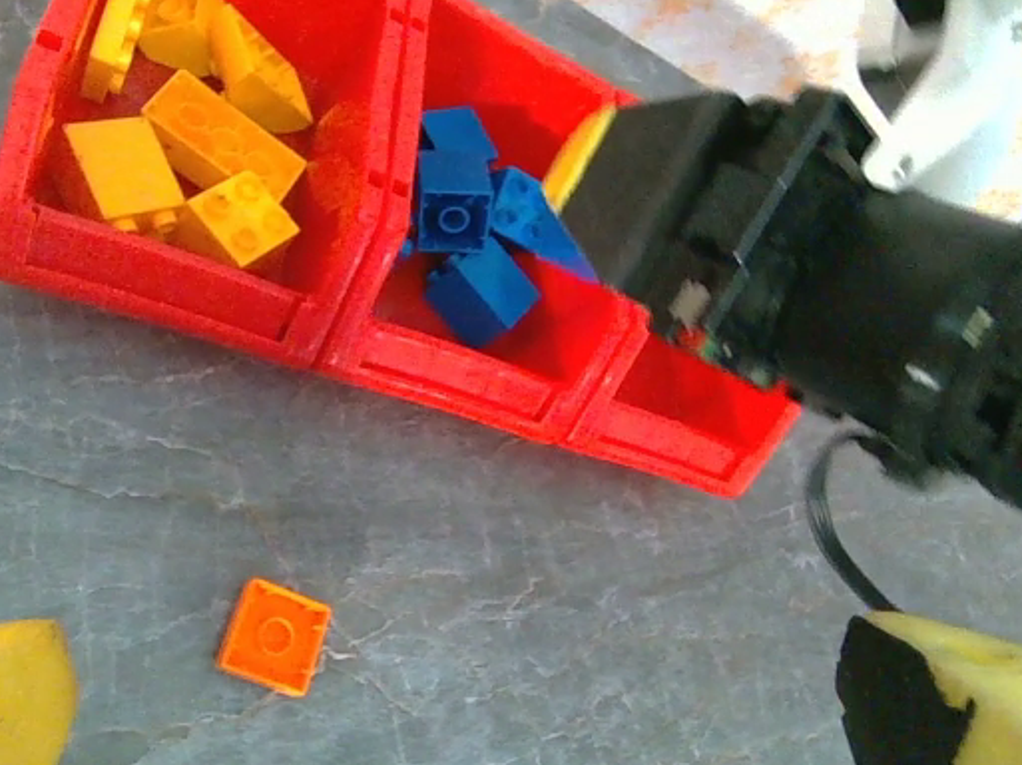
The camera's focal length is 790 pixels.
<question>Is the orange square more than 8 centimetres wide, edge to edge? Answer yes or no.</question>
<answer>no</answer>
